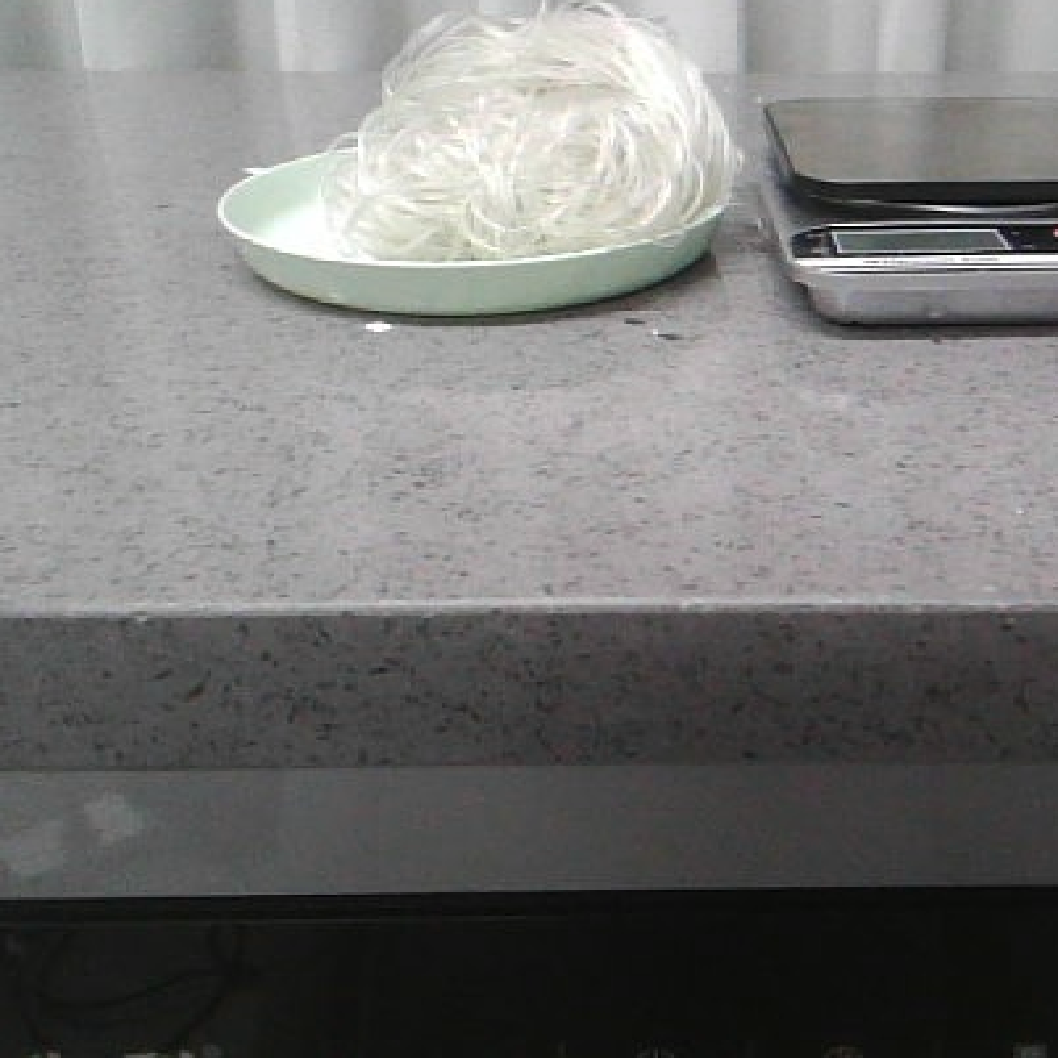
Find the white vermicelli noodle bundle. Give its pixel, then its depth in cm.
(561, 125), 41.4 cm
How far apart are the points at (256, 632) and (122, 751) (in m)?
0.04
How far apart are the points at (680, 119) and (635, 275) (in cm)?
6.5
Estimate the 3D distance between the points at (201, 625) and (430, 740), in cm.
5.2
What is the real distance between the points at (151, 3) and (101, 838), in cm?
69.6
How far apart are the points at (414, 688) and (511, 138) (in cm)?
20.7
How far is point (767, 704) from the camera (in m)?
0.27
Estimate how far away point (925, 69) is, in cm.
84.7
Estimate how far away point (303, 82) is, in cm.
84.8
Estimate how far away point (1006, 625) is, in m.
0.26
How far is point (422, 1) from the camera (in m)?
0.91
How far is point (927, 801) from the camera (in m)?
0.30
